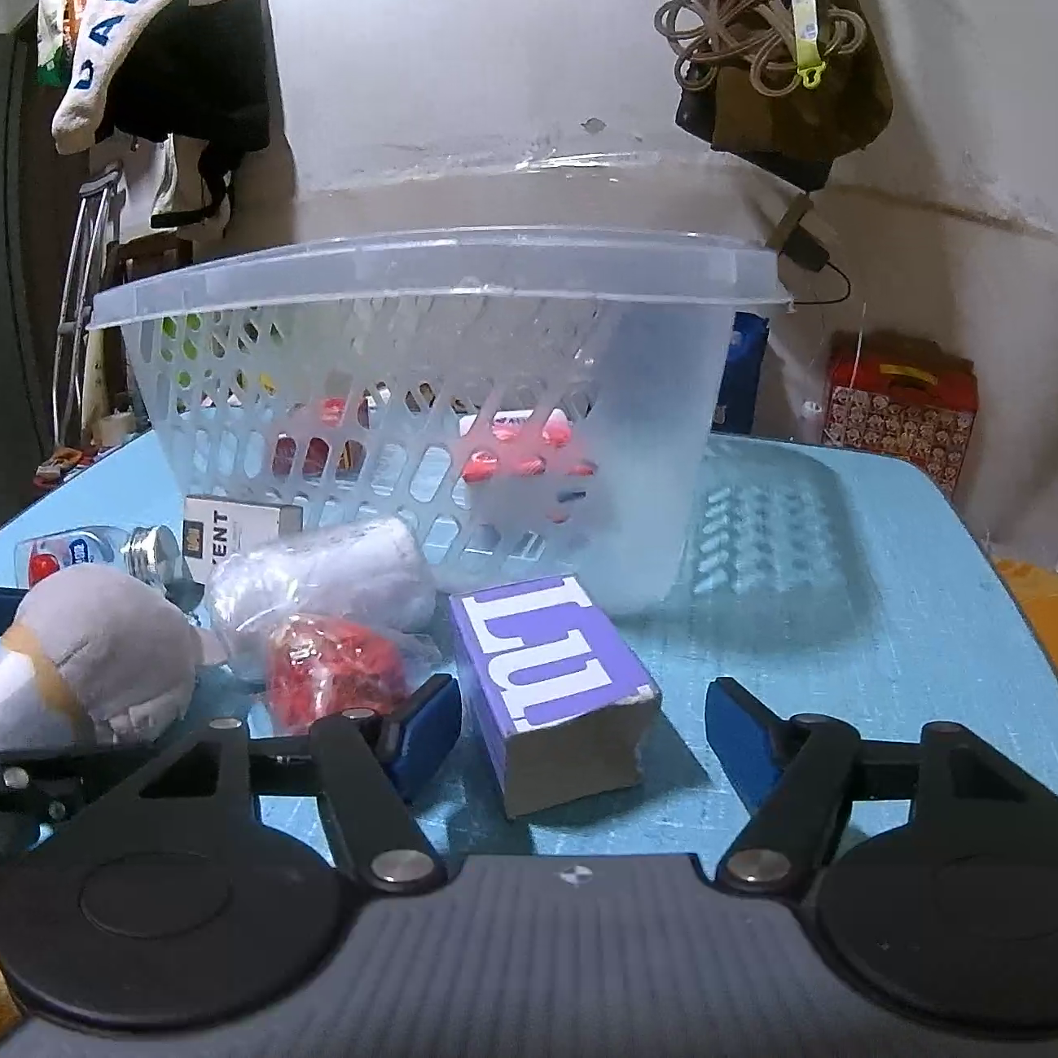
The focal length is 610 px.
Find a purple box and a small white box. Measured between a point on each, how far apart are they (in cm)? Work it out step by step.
Purple box: at (562, 703), depth ≈ 12.1 cm
Small white box: at (218, 530), depth ≈ 21.1 cm
Difference in the image plane ≈ 14.7 cm
Depth difference = 21.1 - 12.1 = 9.0 cm
Distance = √(difference in the image plane² + depth difference²) = √(14.7² + 9.0²) = 17.2 cm
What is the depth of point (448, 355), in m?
0.165
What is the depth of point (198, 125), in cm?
71.4
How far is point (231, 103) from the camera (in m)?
0.756
